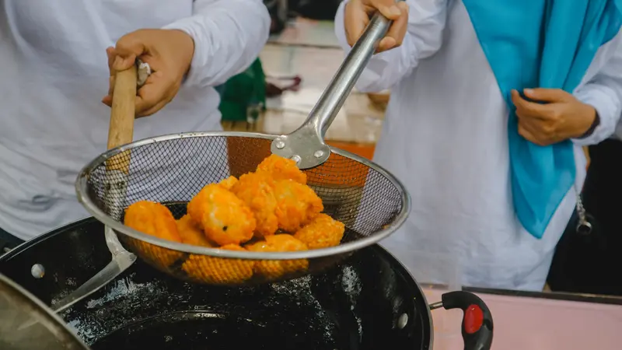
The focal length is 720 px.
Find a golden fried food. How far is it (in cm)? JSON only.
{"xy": [218, 268], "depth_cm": 56.6}
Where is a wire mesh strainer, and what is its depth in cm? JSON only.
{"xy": [239, 157], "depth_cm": 71.6}
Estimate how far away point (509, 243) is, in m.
0.947
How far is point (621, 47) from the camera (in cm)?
88.4
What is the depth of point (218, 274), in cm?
57.5
